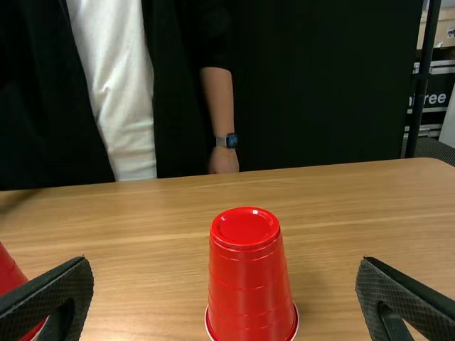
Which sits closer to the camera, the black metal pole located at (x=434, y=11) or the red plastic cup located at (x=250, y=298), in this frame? the red plastic cup
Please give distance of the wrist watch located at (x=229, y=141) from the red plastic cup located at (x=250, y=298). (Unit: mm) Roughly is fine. 484 mm
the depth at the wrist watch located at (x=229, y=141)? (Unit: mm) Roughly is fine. 670 mm
